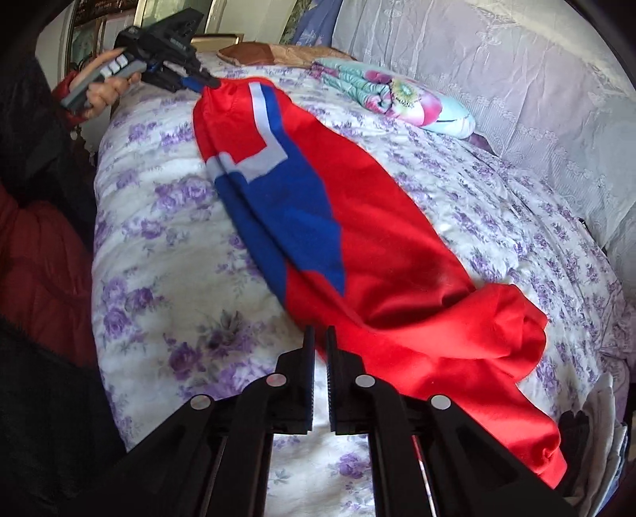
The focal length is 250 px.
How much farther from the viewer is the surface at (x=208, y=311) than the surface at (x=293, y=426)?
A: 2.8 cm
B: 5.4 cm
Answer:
B: 5.4 cm
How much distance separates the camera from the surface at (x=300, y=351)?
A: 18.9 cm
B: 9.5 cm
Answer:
B: 9.5 cm
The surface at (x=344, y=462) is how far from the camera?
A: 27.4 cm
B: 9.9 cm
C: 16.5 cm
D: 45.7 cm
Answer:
B: 9.9 cm
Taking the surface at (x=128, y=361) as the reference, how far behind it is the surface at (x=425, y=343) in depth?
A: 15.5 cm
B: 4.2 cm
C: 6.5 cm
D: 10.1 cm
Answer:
B: 4.2 cm
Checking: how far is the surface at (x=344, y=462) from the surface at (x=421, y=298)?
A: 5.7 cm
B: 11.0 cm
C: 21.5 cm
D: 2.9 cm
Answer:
B: 11.0 cm
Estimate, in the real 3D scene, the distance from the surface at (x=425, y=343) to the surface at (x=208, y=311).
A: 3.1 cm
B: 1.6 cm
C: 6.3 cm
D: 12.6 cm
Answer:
D: 12.6 cm
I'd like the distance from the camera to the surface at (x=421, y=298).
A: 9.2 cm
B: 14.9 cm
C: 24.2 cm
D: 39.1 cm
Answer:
B: 14.9 cm
